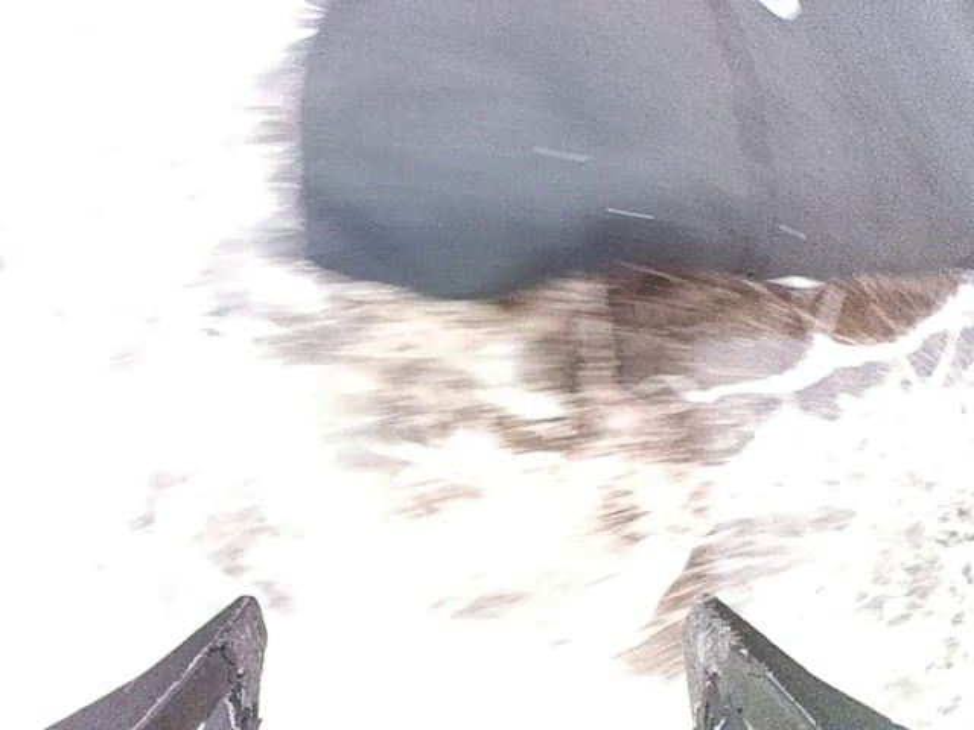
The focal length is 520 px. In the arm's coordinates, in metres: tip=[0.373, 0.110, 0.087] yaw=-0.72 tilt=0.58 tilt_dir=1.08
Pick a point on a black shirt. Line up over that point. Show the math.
Black shirt: at (609, 137)
Where the gripper would land: (511, 545)
Gap right in the image ≈ 0.030 m
Gap up in the image ≈ 0.104 m
Image right, in the arm's axes = (cos(yaw), sin(yaw)) = (cos(-0.72), sin(-0.72)) = (0.752, -0.659)
Image up, in the arm's axes = (-sin(yaw), cos(yaw)) = (0.659, 0.752)
Move = gap right · image right + gap up · image up = 0.030 · (0.752, -0.659) + 0.104 · (0.659, 0.752) = (0.091, 0.058) m
New position = tip + move = (0.373, 0.110) + (0.091, 0.058) = (0.464, 0.168) m
Length of the move = √(0.091² + 0.058²) = 0.108 m
Lined up to begin with (within 0.02 m)? 0.108 ≥ 0.02, so no
